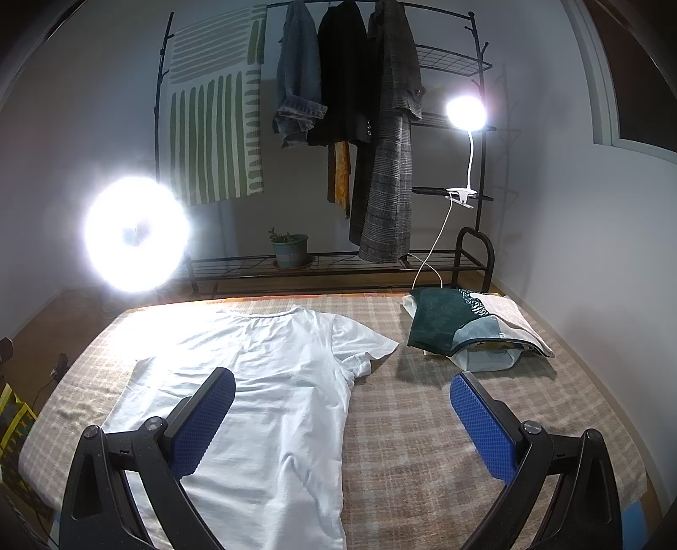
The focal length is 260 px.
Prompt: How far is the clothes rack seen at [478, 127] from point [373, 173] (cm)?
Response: ~39.8cm

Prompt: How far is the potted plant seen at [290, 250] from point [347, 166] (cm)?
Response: ~39.0cm

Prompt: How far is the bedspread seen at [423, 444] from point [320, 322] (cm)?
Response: ~32.4cm

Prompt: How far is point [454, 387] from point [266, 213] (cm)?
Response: ~153.3cm

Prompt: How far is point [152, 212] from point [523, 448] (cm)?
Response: ~78.1cm

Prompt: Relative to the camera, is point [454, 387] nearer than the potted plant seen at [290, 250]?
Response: yes

